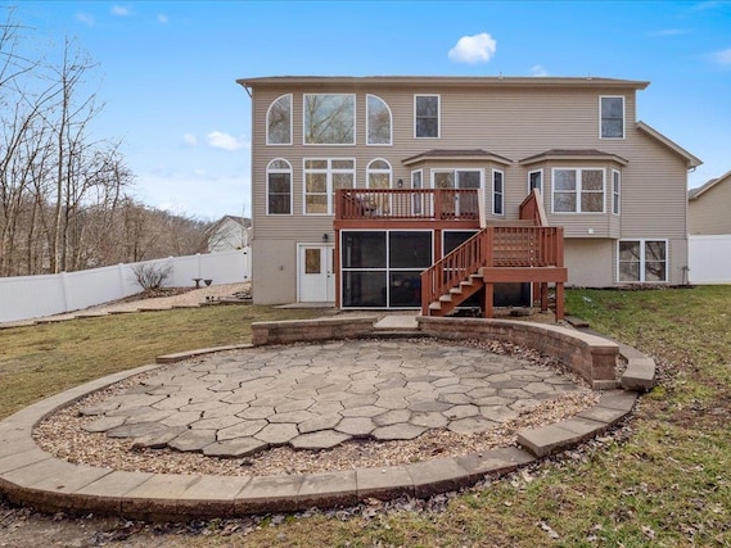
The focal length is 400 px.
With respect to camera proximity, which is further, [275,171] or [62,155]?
[62,155]

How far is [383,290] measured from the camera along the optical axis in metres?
11.1

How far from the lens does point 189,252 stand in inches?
1156

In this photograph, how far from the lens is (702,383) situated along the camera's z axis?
4167 millimetres

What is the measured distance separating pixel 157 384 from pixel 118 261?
2031 centimetres

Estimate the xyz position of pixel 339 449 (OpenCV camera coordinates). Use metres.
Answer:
(-0.19, 1.32, 3.02)

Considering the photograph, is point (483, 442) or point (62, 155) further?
point (62, 155)

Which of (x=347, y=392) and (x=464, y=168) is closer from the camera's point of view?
(x=347, y=392)

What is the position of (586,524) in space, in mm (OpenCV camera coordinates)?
(1157, 1309, 2080)

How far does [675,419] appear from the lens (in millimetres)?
3285

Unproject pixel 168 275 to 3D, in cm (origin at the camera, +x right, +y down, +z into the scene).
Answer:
(-904, 6, 1881)

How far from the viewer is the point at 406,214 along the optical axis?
11.0m

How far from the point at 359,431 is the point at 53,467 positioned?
2.11 meters

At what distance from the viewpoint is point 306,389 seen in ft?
14.8

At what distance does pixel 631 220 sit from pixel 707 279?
4284mm

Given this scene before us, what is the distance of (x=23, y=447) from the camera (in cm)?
309

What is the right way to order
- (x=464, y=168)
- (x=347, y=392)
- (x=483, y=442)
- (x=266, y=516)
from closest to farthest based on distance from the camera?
1. (x=266, y=516)
2. (x=483, y=442)
3. (x=347, y=392)
4. (x=464, y=168)

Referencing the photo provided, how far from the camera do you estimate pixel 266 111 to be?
13.9 metres

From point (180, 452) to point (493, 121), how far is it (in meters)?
14.2

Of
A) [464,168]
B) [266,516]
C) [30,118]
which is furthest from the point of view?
[30,118]

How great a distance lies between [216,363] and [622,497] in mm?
5170

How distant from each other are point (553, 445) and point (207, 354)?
5.30 m

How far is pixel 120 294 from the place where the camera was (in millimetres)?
16848
